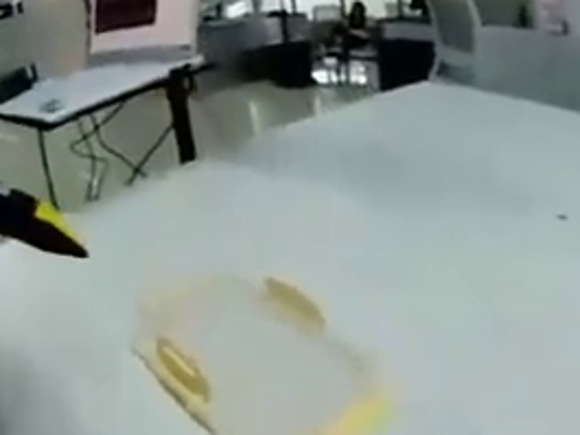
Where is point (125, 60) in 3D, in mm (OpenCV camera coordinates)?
(-283, -290, 765)

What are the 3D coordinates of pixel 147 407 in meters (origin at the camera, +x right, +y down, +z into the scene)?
(-0.089, 0.122, 0.269)

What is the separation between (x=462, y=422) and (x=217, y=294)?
220 millimetres

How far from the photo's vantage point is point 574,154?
650 mm

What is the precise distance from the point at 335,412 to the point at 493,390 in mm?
106

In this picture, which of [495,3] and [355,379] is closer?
[355,379]

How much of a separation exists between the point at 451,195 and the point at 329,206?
149mm

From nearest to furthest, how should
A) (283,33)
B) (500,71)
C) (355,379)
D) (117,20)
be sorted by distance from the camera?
(355,379)
(117,20)
(500,71)
(283,33)

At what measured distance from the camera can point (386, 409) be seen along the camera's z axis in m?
0.260

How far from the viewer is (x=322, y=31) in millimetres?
4899

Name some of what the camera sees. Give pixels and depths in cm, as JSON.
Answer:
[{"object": "container", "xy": [257, 372], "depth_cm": 29.4}, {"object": "table", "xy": [546, 237], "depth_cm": 43.0}]

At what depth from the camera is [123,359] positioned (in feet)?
1.020

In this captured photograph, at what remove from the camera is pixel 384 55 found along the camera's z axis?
14.570ft

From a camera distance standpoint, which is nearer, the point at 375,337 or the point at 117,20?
the point at 375,337

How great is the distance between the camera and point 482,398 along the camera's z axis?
0.261 m

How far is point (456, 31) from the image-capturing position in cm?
232.8

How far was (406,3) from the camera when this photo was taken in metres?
4.662

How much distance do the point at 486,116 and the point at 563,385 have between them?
68.2 cm
